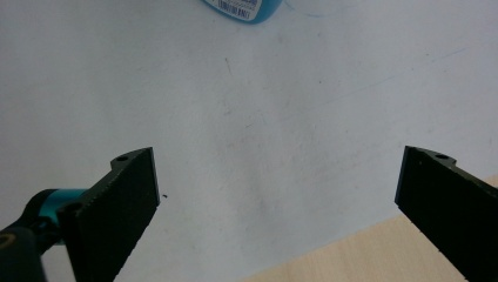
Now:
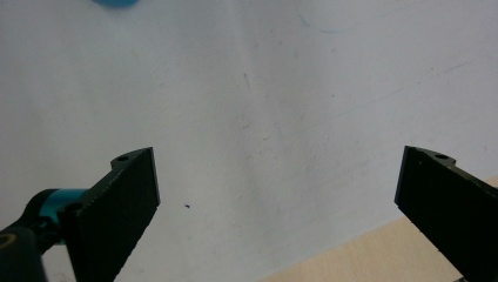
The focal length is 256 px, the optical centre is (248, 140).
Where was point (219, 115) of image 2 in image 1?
[199, 101]
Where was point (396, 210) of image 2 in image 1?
[394, 209]
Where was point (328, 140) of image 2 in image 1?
[315, 129]
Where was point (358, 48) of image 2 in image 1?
[347, 33]
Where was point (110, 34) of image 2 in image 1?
[89, 18]
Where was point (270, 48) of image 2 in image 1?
[253, 32]
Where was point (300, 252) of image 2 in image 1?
[286, 249]
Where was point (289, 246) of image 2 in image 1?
[274, 242]
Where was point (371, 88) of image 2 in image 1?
[361, 74]
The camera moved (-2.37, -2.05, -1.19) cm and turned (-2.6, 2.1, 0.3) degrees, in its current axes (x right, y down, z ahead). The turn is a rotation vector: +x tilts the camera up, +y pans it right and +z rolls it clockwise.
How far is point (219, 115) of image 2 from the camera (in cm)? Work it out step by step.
Match in image 1: (199, 101)
Lens distortion: small
Corrected for the turn = (199, 101) rotated by (2.6, -2.1, -0.3) degrees = (189, 89)
Disparity in x = 189 - 219 = -30 px
Pixels from centre = 189 - 248 = -59 px
Depth = (focal length × move right - pixels from centre × move ahead) / disparity = (256 × (-2.37) - (-59) × (-1.19)) / (-30) = (-606.72 - 70.21) / (-30) = -676.93 / (-30) = 22.6 cm
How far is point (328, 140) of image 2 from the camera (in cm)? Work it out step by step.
Match in image 1: (315, 129)
Lens distortion: small
Corrected for the turn = (315, 129) rotated by (2.6, -2.1, -0.3) degrees = (305, 117)
Disparity in x = 305 - 328 = -23 px
Pixels from centre = 305 - 248 = 57 px
Depth = (focal length × move right - pixels from centre × move ahead) / disparity = (256 × (-2.37) - 57 × (-1.19)) / (-23) = (-606.72 - (-67.83)) / (-23) = -538.89 / (-23) = 23.4 cm
